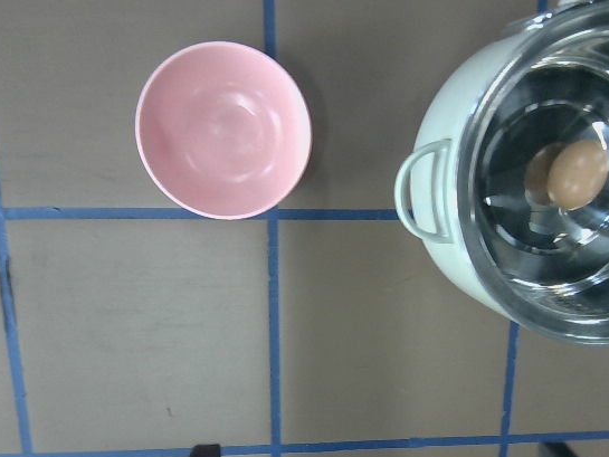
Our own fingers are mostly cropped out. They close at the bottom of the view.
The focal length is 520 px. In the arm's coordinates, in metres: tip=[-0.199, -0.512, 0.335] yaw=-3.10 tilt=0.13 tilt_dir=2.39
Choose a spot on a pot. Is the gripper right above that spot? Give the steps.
Pot: at (595, 273)
Where the gripper would land: (317, 262)
Offset right in the picture ≈ 0.239 m
Offset up in the picture ≈ -0.004 m
Picture right, in the arm's axes = (cos(yaw), sin(yaw)) = (cos(-3.10), sin(-3.10)) = (-0.999, -0.042)
Picture up, in the arm's axes = (-sin(yaw), cos(yaw)) = (0.042, -0.999)
Move = offset right × picture right + offset up × picture up = 0.239 × (-0.999, -0.042) + (-0.004) × (0.042, -0.999) = (-0.239, -0.006) m
Goal = tip + move = (-0.199, -0.512) + (-0.239, -0.006) = (-0.438, -0.518) m
Length of the move = √((-0.239)² + (-0.006)²) = 0.239 m
Lined up (within 0.02 m)? 0.239 ≥ 0.02, so no
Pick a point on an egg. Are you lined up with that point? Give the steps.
Egg: at (580, 168)
Where the gripper would land: (317, 262)
Offset right in the picture ≈ 0.207 m
Offset up in the picture ≈ 0.085 m
Picture right, in the arm's axes = (cos(yaw), sin(yaw)) = (cos(-3.10), sin(-3.10)) = (-0.999, -0.042)
Picture up, in the arm's axes = (-sin(yaw), cos(yaw)) = (0.042, -0.999)
Move = offset right × picture right + offset up × picture up = 0.207 × (-0.999, -0.042) + 0.085 × (0.042, -0.999) = (-0.203, -0.094) m
Goal = tip + move = (-0.199, -0.512) + (-0.203, -0.094) = (-0.402, -0.606) m
Length of the move = √((-0.203)² + (-0.094)²) = 0.224 m
Lined up (within 0.02 m)? 0.224 ≥ 0.02, so no
